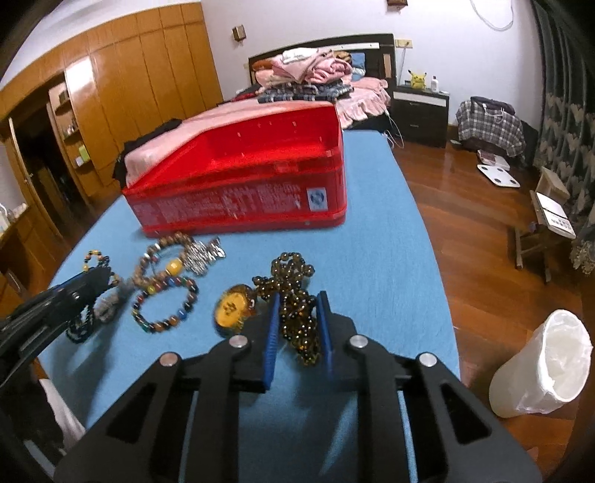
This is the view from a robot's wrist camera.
So how far away from us is pixel (212,80) in this picture? Reply in plain English.
Approximately 280.5cm.
Is pixel (306,200) set back farther from the camera than pixel (408,114)? Write 1 for yes and 0 for no.
0
quick check: pixel (280,127) or pixel (299,162) closer to cam? Reply in plain English.
Pixel (299,162) is closer.
Checking: how far is pixel (299,162) from pixel (212,80)? Reply in plain English.
Just about 394.7cm.
Please estimate how far pixel (444,97) lies from pixel (306,200). Reply in plain English.
Looks like 190.0cm.
Looking at this photo, what's the depth of pixel (311,247)? Reply in plain English.
About 18.9cm from the camera.
For this image, determine the depth of pixel (444,97). Reply in plain English.
I'd say 123.3cm.
